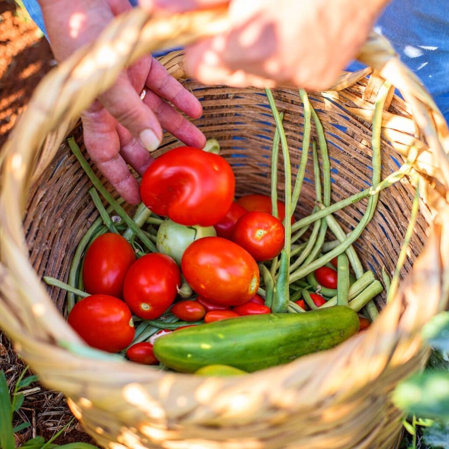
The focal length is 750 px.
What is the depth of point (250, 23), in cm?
44.4
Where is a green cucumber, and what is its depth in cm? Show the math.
Position in the image: (256, 340)
Edges: (155, 354), (358, 323)
Size in the image = √((358 - 155)² + (354 - 323)²) = 205 px
True size ≈ 14.1 cm
Depth = focal length · true size / size in the image = 750 · 14.1 / 205 = 51.6 cm
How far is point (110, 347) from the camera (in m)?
0.557
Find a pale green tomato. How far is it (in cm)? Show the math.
Position in the image: (179, 238)
Edges: (155, 244), (214, 229)
Size in the image = √((214 - 155)² + (244 - 229)²) = 61 px
True size ≈ 5.0 cm
Depth = focal length · true size / size in the image = 750 · 5.0 / 61 = 61.5 cm
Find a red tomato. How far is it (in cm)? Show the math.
Position in the image: (189, 187)
Edges: (141, 182), (233, 191)
Size in the image = √((233 - 141)² + (191 - 182)²) = 92 px
True size ≈ 7.2 cm
Depth = focal length · true size / size in the image = 750 · 7.2 / 92 = 58.7 cm
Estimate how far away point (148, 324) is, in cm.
60.1
